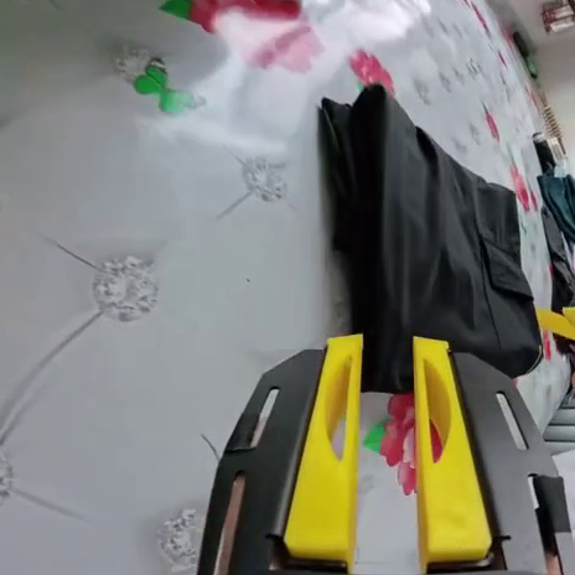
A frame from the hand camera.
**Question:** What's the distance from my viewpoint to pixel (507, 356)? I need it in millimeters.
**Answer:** 311

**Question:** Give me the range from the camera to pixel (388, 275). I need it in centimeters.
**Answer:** 24.6

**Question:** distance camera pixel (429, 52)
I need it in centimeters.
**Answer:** 51.6

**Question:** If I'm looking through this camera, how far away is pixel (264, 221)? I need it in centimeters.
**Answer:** 24.8

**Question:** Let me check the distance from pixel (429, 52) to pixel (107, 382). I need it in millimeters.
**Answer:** 662

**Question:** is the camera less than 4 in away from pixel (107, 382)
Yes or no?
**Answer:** No

